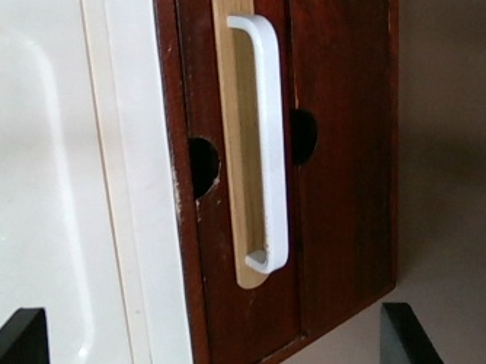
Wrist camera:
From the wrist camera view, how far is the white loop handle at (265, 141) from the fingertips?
17.3 cm

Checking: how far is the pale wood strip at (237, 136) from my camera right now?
35.3 cm

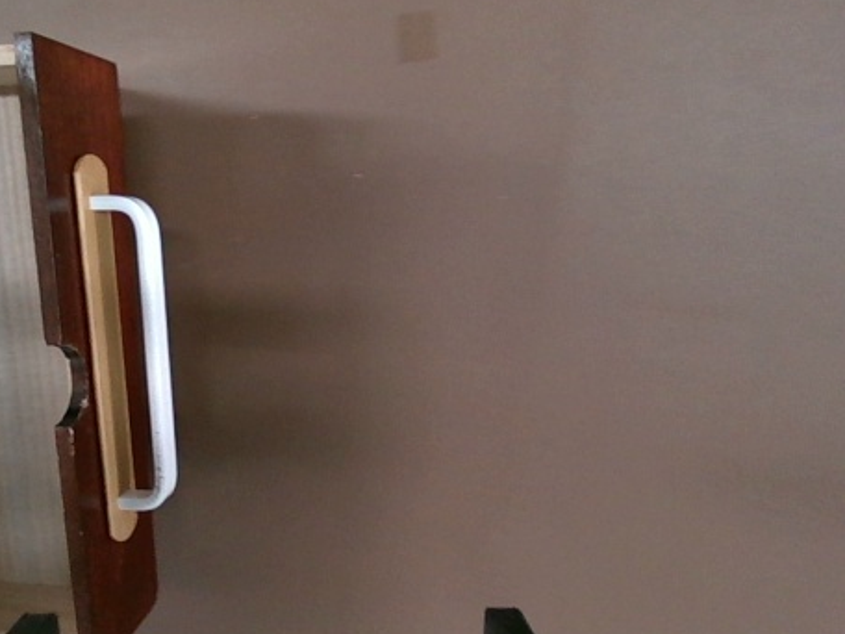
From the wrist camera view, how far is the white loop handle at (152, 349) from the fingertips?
21.8 cm

